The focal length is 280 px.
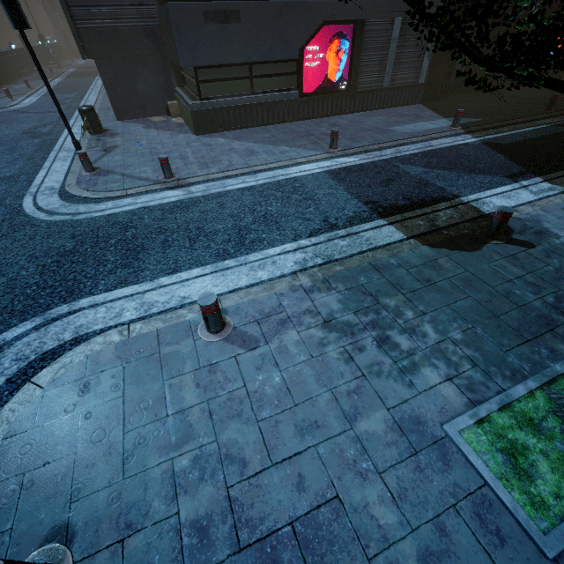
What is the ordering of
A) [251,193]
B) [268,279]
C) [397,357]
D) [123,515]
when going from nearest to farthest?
[123,515] → [397,357] → [268,279] → [251,193]

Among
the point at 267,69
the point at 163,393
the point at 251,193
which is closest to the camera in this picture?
the point at 163,393

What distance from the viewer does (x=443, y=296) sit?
13.1 ft

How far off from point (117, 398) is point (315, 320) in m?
2.44

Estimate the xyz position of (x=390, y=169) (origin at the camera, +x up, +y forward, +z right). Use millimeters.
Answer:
(3029, 7602, 2934)

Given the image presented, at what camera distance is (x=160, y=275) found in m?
4.62

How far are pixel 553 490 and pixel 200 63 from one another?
1223 cm

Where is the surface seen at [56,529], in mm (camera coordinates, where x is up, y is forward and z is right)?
(-1974, 2252, -1798)

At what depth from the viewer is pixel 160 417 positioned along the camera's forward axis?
9.44 feet

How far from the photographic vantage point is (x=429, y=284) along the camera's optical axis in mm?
4199

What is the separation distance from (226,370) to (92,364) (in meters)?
1.61

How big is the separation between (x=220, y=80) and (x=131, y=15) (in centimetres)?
470

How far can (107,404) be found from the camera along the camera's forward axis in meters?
3.00

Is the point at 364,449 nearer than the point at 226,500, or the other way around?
the point at 226,500

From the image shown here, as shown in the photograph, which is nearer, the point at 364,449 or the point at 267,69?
the point at 364,449

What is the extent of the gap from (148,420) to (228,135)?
1008cm

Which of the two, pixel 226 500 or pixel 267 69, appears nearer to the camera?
pixel 226 500

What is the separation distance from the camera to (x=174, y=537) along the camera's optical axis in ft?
7.20

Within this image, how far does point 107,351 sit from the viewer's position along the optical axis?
3494 mm

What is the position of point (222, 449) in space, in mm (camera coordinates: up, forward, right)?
(-1571, 2639, -557)

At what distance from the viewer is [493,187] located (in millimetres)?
6629

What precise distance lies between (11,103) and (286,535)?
981 inches

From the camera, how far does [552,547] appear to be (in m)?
2.05
